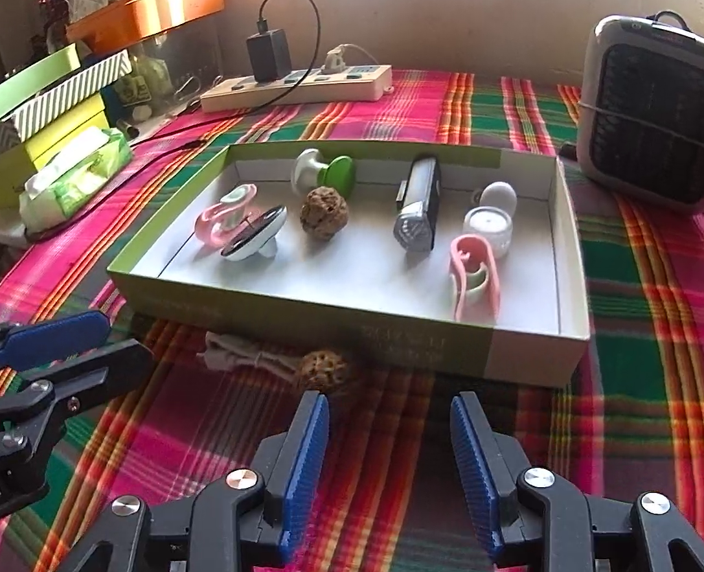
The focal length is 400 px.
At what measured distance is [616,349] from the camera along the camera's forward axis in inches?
6.22

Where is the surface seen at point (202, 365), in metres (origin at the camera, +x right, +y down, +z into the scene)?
(-0.076, 0.039, 0.188)

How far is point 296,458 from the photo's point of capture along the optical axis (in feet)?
0.282

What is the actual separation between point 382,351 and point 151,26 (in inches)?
22.91

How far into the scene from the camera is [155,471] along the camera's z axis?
150mm

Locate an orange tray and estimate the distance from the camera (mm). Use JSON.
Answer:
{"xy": [149, 14], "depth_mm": 425}

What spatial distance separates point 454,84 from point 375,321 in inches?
16.28

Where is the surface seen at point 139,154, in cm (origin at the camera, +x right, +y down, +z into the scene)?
(-26.5, -16.3, 42.6)

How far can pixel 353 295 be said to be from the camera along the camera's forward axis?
0.676 ft

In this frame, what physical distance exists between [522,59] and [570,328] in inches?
19.91

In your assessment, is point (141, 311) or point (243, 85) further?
point (243, 85)

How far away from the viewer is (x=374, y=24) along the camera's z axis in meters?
0.526

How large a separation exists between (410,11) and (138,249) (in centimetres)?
52.4

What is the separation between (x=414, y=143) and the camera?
0.806 ft

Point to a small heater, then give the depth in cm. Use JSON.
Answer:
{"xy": [657, 118], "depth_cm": 18.6}

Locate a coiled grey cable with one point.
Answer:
[239, 353]

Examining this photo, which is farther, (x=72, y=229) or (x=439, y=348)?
(x=72, y=229)

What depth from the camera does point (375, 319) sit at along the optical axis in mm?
151

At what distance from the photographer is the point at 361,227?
0.244 metres

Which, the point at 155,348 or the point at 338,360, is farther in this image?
the point at 155,348

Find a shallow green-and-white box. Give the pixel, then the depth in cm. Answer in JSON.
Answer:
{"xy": [572, 230], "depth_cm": 17.0}

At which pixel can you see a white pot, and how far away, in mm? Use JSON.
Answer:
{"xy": [488, 228], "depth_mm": 201}
